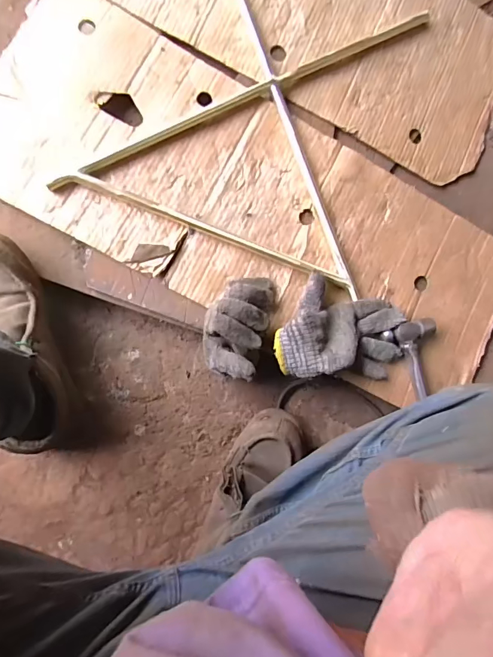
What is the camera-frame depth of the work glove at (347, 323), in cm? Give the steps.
Opposite edges: (273, 349), (400, 350)
Actual size across the view ≈ 18.7 cm
Size in pixels = √((400 − 273)² + (350 − 349)²) = 127 px
Focal length ≈ 410 px
Depth = focal length × actual size / size in pixels = 410 × 18.7 / 127 = 60.4 cm
